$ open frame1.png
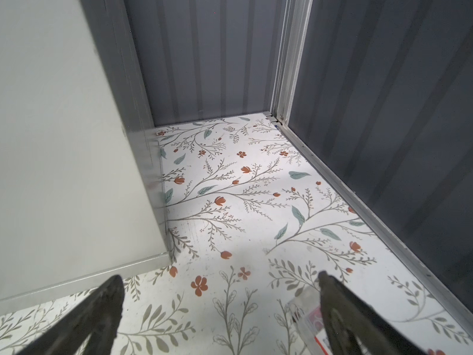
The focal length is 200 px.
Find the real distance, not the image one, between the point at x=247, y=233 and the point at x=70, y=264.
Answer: 6.8 inches
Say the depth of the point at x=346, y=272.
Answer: 8.4 inches
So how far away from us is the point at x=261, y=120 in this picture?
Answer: 17.6 inches
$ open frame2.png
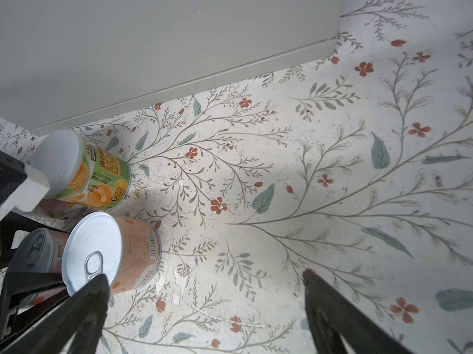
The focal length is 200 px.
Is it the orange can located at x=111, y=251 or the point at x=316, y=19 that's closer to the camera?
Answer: the orange can located at x=111, y=251
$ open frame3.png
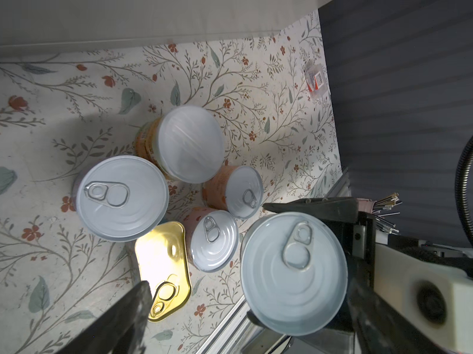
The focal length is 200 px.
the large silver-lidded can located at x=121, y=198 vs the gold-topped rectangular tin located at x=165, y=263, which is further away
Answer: the gold-topped rectangular tin
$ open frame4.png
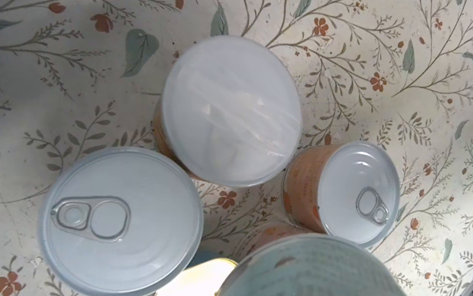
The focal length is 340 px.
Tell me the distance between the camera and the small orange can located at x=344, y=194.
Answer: 9.1 inches
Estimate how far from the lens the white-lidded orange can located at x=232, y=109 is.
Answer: 7.3 inches
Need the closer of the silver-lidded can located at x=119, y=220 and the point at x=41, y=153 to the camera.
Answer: the silver-lidded can located at x=119, y=220
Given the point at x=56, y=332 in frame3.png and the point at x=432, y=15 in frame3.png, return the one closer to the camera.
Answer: the point at x=56, y=332 in frame3.png
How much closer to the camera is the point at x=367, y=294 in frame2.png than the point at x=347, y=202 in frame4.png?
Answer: 2.3 inches
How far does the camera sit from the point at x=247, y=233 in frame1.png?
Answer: 9.4 inches
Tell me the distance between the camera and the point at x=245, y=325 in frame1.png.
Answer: 6.9 inches
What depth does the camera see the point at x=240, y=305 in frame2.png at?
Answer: 7.5 inches
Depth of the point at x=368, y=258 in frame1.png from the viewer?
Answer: 8.8 inches
